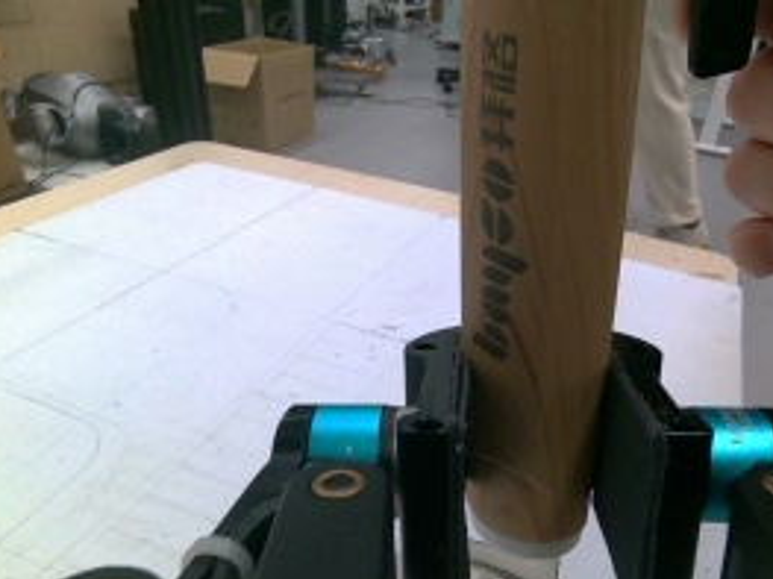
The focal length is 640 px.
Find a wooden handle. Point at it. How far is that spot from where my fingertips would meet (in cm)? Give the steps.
Where the fingertips would meet: pixel (519, 394), depth ≈ 11.4 cm
Wooden handle: pixel (548, 251), depth ≈ 8.4 cm
Ahead = object depth − fingertip depth = 8.4 − 11.4 = -3.0 cm
Right of the fingertips ≈ 0.1 cm
Down from the fingertips ≈ -2.1 cm
Total distance = √(ahead² + right² + down²) = √((-3.0)² + 0.1² + (-2.1)²) = 3.7 cm
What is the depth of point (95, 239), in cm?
45.6
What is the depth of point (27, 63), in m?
2.373
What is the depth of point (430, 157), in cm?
265.8
